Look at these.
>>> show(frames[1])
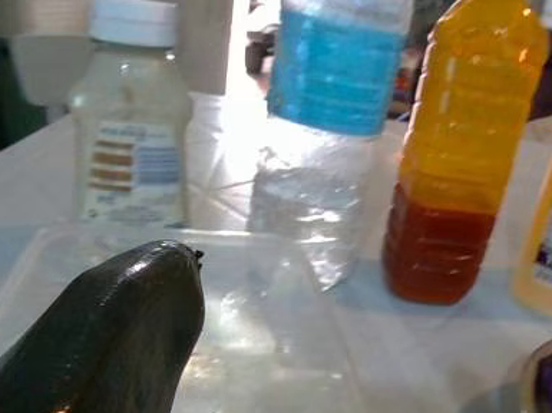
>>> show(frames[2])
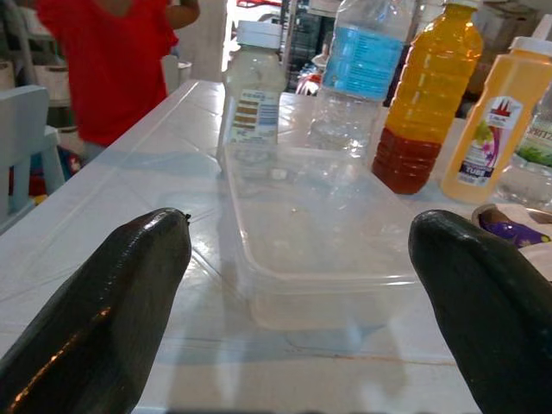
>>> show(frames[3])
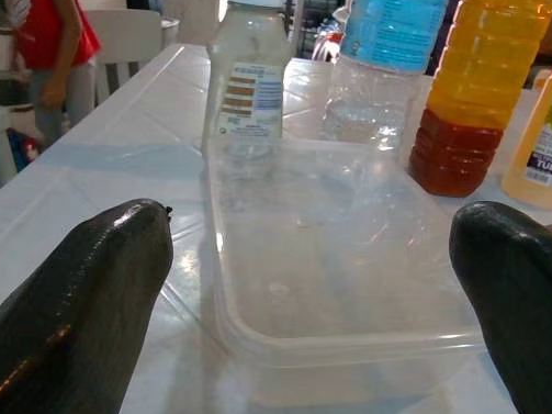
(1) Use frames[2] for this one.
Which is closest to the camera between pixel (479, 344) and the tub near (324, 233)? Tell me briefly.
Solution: Pixel (479, 344) is nearer.
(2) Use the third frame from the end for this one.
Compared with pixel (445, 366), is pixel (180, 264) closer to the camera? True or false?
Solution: true
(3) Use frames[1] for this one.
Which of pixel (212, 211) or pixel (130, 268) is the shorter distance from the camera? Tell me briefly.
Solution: It looks like pixel (130, 268) is nearer.
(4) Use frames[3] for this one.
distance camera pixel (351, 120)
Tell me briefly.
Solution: Approximately 327 mm.
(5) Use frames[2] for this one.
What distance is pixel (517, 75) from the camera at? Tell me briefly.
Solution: Estimated at 335 mm.
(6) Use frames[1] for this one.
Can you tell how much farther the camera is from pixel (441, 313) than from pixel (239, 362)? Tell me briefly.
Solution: By about 70 mm.
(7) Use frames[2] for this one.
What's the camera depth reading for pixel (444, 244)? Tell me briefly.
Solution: I'd say 83 mm.
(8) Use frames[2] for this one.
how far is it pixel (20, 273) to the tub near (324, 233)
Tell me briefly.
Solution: 196 mm
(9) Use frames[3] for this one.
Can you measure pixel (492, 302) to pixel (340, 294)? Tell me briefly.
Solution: The distance is about 149 mm.
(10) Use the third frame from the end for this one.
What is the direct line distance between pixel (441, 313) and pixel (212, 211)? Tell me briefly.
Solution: That's roughly 190 mm.
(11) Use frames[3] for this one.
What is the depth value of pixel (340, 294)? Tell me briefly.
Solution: Somewhere near 231 mm.
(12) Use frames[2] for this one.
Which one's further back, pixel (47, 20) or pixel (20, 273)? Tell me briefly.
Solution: Pixel (47, 20), I'd say.
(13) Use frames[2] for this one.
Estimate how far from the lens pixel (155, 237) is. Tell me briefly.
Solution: About 77 mm.
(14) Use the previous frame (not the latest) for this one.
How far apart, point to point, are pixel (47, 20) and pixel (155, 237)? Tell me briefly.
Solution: Estimated: 1124 mm.
